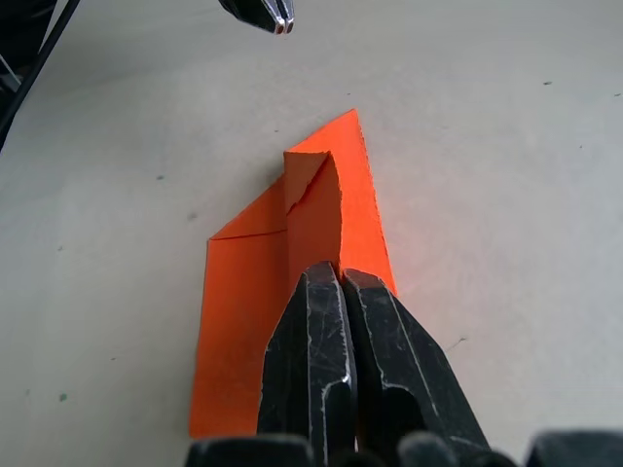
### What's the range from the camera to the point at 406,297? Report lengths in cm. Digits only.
13.7

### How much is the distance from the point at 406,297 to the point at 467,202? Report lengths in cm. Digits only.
5.1

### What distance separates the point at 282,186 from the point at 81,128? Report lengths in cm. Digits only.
14.3

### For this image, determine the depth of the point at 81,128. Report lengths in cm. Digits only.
22.9

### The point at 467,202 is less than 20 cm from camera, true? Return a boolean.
true

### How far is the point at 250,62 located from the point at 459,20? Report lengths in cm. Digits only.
13.5

